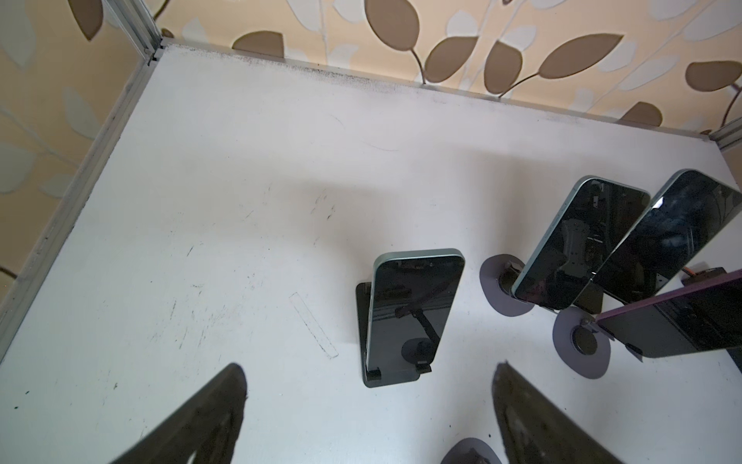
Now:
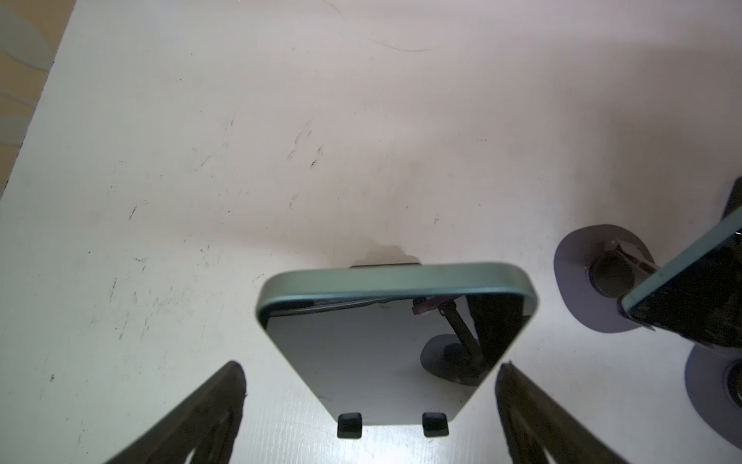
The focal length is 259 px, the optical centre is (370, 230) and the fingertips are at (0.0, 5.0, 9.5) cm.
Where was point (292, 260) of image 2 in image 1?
[317, 281]
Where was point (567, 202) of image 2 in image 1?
[482, 241]
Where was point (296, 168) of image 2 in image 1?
[317, 219]
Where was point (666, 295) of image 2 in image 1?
[527, 282]
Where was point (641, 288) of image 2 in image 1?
[517, 280]
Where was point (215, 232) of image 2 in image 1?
[258, 263]
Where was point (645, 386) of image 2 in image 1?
[534, 346]
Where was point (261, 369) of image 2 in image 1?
[297, 361]
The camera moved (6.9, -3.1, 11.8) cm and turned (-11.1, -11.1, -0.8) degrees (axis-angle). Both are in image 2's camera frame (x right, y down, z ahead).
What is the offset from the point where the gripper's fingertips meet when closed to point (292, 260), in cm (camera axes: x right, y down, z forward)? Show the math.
Same point in image 1: (317, 281)
Lens distortion: small
Corrected for the turn = (317, 281) rotated by (11.1, 11.1, 0.8) degrees = (368, 229)
Shift in x = 368 − 292 = 76 px
Pixels from centre = 368 − 370 = -2 px
Depth = (focal length × move right − pixels from centre × move ahead) ÷ shift = (259 × 6.9 − (-2) × 11.8) ÷ 76 = (1787.1 − (-23.6)) ÷ 76 = 1810.7 ÷ 76 = 23.8 cm
Right of the camera ≈ -7.1 cm
Down from the camera ≈ 2.5 cm
Offset = (right, down, depth) − fingertips = (-7.1, 2.5, 23.8) − (0.0, 5.0, 9.5) = (-7.1, -2.5, 14.3) cm
Would closing now pinch that exact spot? no
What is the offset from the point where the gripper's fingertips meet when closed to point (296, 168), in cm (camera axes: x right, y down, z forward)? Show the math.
Same point in image 1: (317, 219)
Lens distortion: small
Corrected for the turn = (317, 219) rotated by (11.1, 11.1, 0.8) degrees = (368, 168)
Shift in x = 368 − 296 = 72 px
Pixels from centre = 368 − 370 = -2 px
Depth = (focal length × move right − pixels from centre × move ahead) ÷ shift = (259 × 6.9 − (-2) × 11.8) ÷ 72 = (1787.1 − (-23.6)) ÷ 72 = 1810.7 ÷ 72 = 25.1 cm
Right of the camera ≈ -7.1 cm
Down from the camera ≈ -5.7 cm
Offset = (right, down, depth) − fingertips = (-7.1, -5.7, 25.1) − (0.0, 5.0, 9.5) = (-7.1, -10.7, 15.6) cm
Would closing now pinch that exact spot? no
